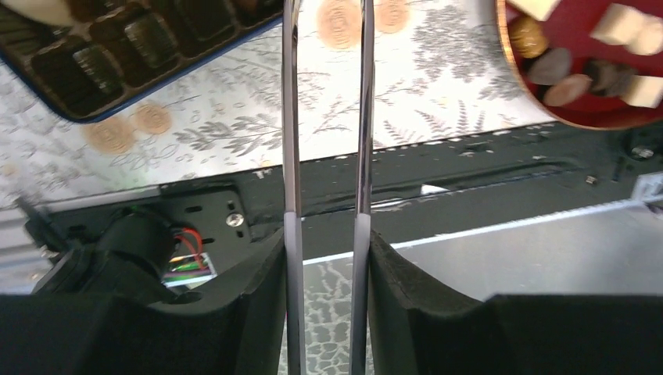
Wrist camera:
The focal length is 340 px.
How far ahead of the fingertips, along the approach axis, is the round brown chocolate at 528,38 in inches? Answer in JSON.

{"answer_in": 7.4}

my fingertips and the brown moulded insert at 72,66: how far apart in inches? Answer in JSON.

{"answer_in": 9.1}

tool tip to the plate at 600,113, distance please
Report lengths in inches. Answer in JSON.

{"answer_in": 13.1}

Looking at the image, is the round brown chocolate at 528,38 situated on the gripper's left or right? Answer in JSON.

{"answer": "right"}

